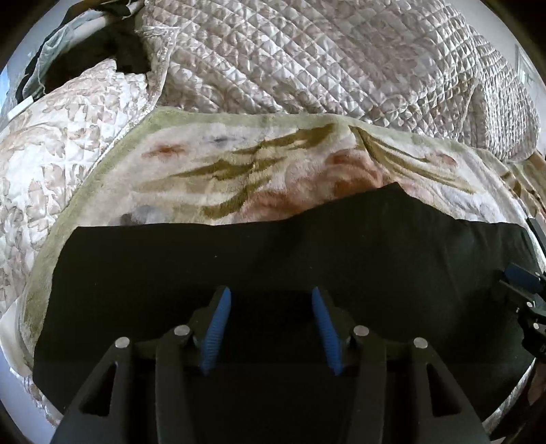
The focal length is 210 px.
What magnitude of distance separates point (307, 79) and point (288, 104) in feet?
0.23

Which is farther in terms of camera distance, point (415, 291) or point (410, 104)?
point (410, 104)

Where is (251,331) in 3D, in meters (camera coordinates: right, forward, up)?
(-0.010, 0.108, -0.054)

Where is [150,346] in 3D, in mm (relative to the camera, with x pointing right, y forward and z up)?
(-48, 66, -45)

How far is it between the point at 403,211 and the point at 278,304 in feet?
0.44

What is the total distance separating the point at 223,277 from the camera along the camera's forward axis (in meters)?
0.13

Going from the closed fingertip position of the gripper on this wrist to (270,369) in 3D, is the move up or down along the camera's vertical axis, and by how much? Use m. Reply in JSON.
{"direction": "down", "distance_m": 0.036}

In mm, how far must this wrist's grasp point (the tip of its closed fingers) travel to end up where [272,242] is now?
35

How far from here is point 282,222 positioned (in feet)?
0.54

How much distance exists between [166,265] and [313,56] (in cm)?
45.6

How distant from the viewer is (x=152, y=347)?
0.07 meters

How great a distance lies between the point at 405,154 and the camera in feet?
0.93

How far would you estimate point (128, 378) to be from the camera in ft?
0.15

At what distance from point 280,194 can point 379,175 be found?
0.405 feet

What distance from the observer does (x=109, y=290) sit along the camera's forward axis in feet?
0.37

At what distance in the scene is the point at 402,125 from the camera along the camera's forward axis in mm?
386

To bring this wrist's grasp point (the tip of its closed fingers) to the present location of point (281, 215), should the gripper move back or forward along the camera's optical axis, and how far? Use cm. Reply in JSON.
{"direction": "forward", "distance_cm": 5.7}

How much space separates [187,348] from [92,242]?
14.6cm

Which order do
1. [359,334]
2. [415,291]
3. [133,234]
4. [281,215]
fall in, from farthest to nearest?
1. [281,215]
2. [133,234]
3. [415,291]
4. [359,334]

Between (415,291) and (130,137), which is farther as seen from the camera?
(130,137)

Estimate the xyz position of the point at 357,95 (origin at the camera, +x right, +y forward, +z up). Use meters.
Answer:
(0.189, 0.350, 0.299)

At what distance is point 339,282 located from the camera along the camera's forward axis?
0.13 metres

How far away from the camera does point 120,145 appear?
0.791ft

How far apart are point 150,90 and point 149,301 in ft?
1.43

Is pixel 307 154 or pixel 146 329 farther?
pixel 307 154

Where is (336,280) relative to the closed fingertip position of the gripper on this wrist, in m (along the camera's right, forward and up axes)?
(0.043, -0.003, 0.006)

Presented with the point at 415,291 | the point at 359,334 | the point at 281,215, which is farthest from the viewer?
the point at 281,215
